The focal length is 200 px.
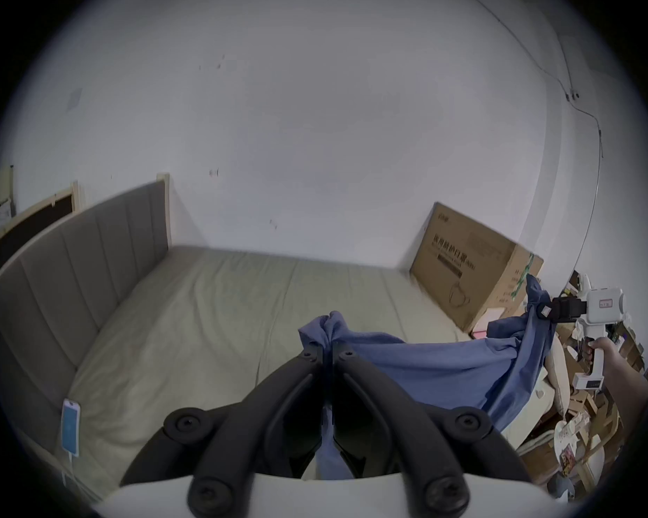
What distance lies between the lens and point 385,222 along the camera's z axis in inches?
43.64

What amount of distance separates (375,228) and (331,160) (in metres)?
0.459

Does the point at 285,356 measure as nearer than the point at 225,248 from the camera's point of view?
Yes

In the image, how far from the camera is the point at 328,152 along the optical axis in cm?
87.4

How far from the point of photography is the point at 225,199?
0.884m

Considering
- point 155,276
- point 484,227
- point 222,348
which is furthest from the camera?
point 484,227

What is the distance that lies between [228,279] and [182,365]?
1.414 ft

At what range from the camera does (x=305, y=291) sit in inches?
32.64

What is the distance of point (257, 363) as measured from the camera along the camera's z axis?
1.556ft

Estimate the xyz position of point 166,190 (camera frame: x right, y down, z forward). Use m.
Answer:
(-0.792, -0.349, 0.756)

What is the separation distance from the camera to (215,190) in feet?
2.798

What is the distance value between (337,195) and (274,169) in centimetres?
34.1

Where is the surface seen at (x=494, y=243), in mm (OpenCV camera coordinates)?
(779, -75, 685)

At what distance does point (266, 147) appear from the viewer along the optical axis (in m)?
0.809

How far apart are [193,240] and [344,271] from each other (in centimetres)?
85.8

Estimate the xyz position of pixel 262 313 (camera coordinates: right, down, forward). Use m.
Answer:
(-0.214, 0.190, 0.653)

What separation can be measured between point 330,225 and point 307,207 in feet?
0.531

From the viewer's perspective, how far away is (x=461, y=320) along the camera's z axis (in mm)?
809

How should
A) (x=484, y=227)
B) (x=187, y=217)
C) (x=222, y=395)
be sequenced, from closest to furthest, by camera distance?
(x=222, y=395) → (x=484, y=227) → (x=187, y=217)

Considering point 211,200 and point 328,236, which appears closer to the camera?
point 211,200

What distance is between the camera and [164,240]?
807 mm

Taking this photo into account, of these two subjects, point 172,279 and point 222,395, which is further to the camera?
point 172,279

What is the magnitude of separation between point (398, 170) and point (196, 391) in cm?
124.6
